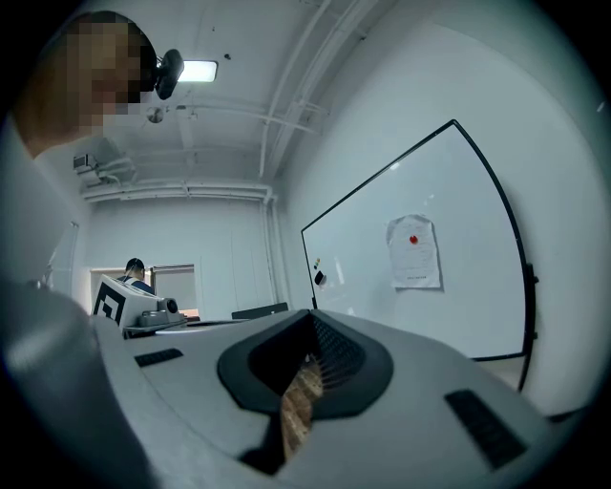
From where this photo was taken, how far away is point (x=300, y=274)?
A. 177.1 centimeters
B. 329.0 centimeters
A
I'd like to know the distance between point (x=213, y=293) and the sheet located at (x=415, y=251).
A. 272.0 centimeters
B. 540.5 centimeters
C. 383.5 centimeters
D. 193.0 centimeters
D
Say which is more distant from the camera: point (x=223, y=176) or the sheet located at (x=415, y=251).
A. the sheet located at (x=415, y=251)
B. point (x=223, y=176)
B
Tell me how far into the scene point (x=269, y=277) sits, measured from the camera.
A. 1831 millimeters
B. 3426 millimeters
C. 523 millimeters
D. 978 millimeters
A
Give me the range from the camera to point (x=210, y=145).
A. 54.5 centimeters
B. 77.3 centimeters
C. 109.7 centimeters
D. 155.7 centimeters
D
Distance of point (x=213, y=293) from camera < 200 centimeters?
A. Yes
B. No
A
